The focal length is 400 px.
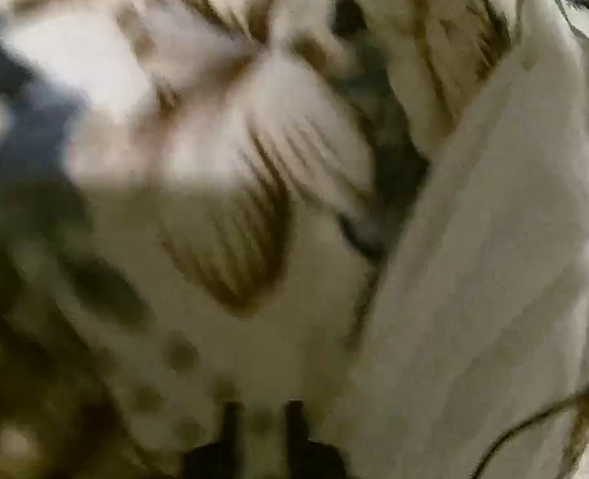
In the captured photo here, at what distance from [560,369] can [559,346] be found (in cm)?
1.7

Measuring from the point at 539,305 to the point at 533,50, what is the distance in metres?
0.151

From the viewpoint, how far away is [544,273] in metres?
0.170

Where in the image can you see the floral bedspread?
(188,128)

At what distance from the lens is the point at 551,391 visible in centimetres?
18.0

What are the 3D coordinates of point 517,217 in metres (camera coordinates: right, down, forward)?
(0.100, -0.014, 0.158)

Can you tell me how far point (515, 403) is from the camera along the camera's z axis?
0.527ft

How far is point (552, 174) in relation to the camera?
0.179m

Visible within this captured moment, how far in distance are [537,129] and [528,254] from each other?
6.8cm

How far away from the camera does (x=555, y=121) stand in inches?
7.47

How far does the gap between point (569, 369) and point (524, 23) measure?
0.211 m

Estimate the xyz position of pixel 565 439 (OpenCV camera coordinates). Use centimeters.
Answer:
(19.4, 12.5, 20.1)

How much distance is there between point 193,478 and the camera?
0.240ft

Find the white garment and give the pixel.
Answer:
(499,283)

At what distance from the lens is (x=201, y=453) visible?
0.082 metres

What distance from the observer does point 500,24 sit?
17.5 cm
